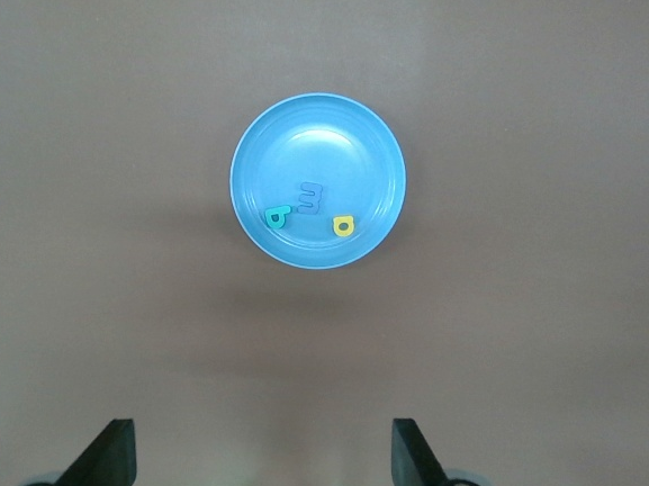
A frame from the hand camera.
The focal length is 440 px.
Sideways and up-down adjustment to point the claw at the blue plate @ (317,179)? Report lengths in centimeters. Right by 3.9 centimetres / up by 13.0 centimetres
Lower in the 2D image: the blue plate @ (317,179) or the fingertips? The fingertips
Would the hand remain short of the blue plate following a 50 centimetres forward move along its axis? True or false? False
